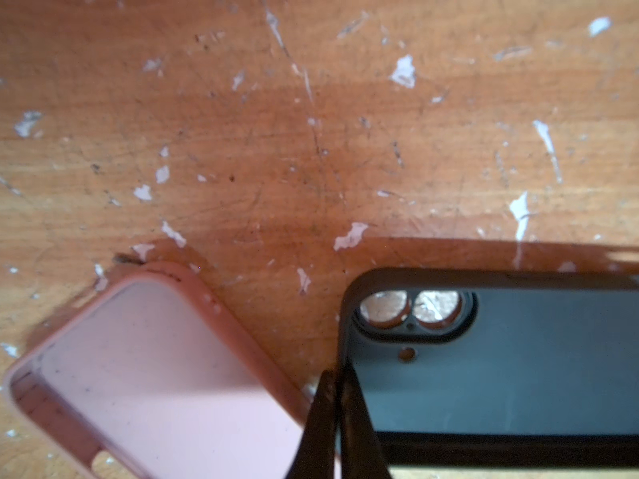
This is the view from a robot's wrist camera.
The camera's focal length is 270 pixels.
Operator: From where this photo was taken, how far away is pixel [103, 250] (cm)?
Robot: roughly 8.7 centimeters
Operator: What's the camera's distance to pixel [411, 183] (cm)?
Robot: roughly 7.7 centimeters
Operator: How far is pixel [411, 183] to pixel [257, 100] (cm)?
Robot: roughly 4.8 centimeters
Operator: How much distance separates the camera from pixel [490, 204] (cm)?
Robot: roughly 7.8 centimeters
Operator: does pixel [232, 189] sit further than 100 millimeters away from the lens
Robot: nope
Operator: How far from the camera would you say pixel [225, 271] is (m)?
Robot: roughly 0.088 meters
